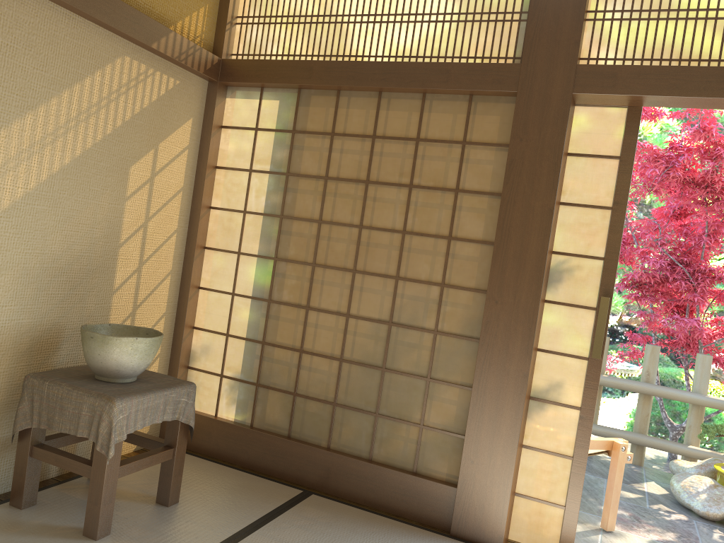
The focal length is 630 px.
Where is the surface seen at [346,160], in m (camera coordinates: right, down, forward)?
(-0.09, -0.63, 3.52)

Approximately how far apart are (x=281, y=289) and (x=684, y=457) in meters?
3.80

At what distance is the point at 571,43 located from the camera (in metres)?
2.98

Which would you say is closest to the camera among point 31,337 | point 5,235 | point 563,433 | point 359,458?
point 5,235

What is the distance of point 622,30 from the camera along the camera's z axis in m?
2.98

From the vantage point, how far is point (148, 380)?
9.61 feet

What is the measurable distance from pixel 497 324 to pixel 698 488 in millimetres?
2489

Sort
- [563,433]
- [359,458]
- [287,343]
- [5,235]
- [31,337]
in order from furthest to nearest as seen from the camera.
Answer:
[287,343] → [359,458] → [563,433] → [31,337] → [5,235]

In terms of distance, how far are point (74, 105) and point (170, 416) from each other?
1.52 meters

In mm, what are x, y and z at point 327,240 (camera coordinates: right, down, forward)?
(-198, -178, 3551)

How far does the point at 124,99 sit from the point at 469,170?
181cm

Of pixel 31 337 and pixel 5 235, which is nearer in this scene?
pixel 5 235

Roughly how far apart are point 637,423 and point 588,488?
114 centimetres

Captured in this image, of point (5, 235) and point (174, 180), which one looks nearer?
point (5, 235)

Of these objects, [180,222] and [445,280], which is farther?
[180,222]

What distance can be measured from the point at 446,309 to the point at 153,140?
1.84 meters

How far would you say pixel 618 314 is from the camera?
8719 mm

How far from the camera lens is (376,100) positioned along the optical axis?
346cm

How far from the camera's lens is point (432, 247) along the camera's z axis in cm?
331

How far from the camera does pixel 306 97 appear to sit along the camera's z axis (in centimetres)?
363

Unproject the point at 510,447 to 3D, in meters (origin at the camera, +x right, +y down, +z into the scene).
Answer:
(0.72, 0.85, 3.03)

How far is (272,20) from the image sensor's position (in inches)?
147

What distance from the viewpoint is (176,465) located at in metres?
2.98
